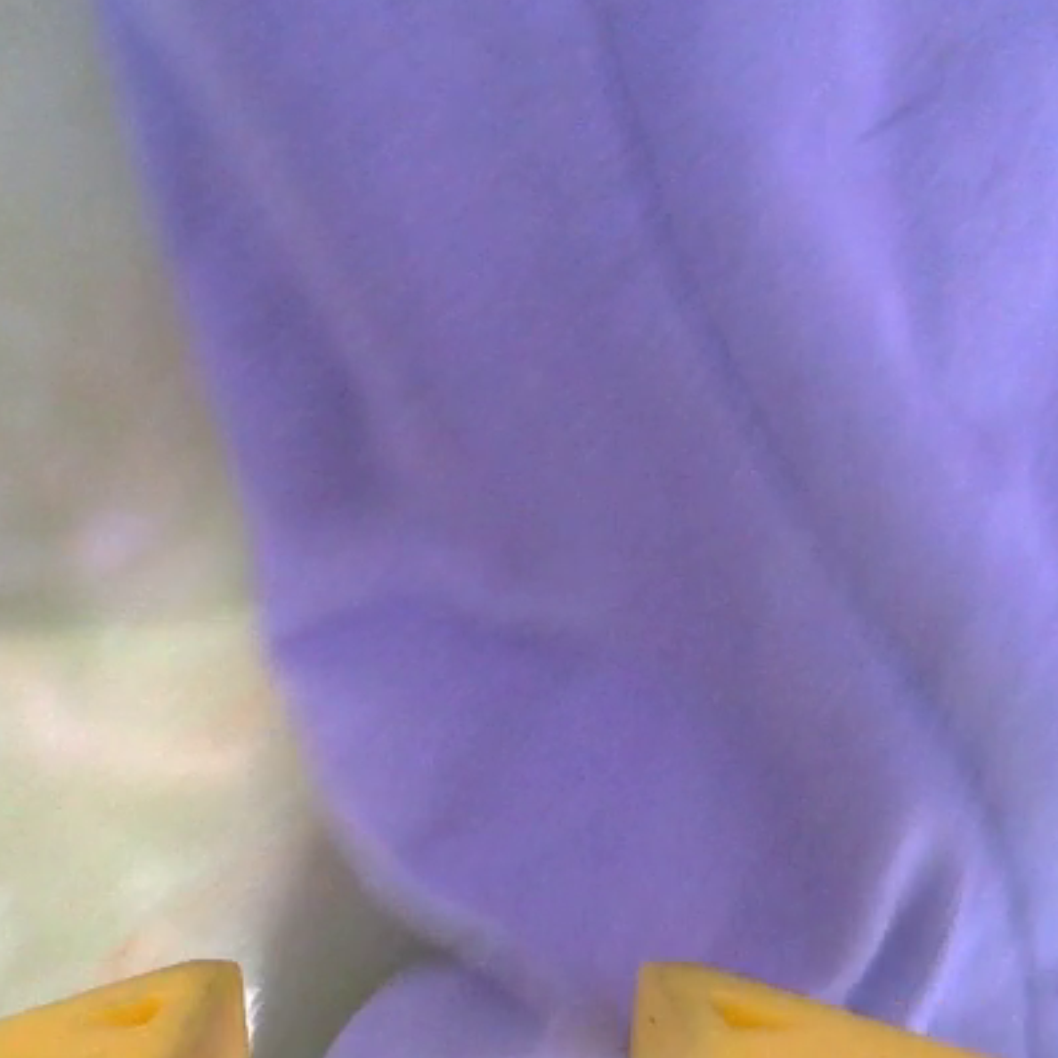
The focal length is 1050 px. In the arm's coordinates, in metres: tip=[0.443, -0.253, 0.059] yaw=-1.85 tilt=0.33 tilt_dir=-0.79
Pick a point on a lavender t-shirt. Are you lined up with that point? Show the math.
Lavender t-shirt: pixel (720, 514)
Where the gripper would land: (392, 803)
Gap right in the image: about 0.039 m
Gap up in the image: about 0.034 m
Image right, in the arm's axes = (cos(yaw), sin(yaw)) = (cos(-1.85), sin(-1.85)) = (-0.276, -0.961)
Image up, in the arm's axes = (-sin(yaw), cos(yaw)) = (0.961, -0.276)
Move = gap right * image right + gap up * image up = 0.039 * (-0.276, -0.961) + 0.034 * (0.961, -0.276) = (0.022, -0.047) m
New position = tip + move = (0.443, -0.253) + (0.022, -0.047) = (0.465, -0.300) m
Length of the move = sqrt(0.022^2 + (-0.047)^2) = 0.052 m
Lined up (within 0.02 m)? 0.052 >= 0.02, so no
